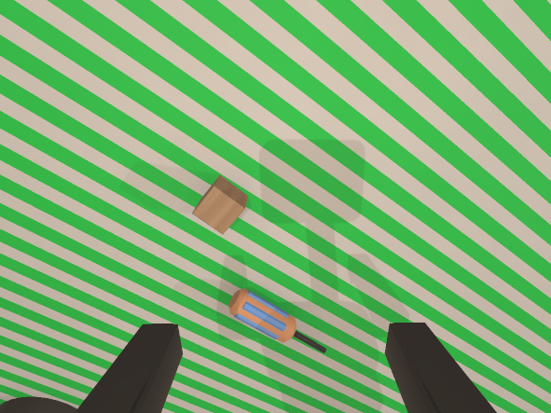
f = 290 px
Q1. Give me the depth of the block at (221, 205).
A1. 0.16 m

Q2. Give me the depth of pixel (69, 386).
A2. 0.24 m

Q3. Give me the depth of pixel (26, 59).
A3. 0.15 m

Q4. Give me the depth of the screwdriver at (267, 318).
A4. 0.19 m

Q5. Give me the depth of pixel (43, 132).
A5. 0.16 m

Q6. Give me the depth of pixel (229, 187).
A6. 0.17 m

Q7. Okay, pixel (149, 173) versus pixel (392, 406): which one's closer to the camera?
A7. Pixel (149, 173)

